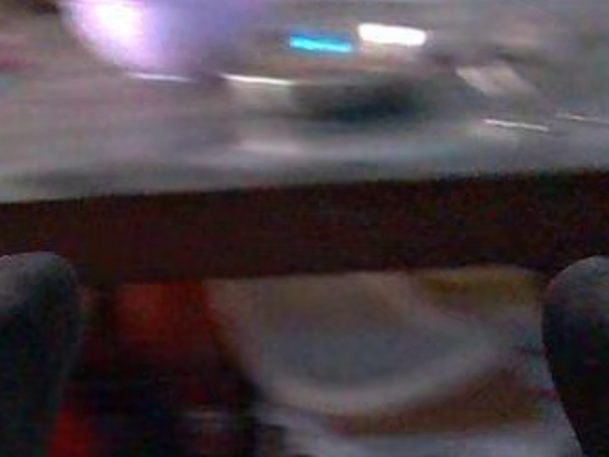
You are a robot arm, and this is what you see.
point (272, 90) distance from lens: 47.6 cm
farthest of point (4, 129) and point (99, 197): point (4, 129)
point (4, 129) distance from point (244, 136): 16.8 cm
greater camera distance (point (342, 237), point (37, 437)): point (342, 237)
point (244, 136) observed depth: 45.8 cm
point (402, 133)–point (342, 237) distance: 7.0 cm
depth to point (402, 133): 43.8 cm
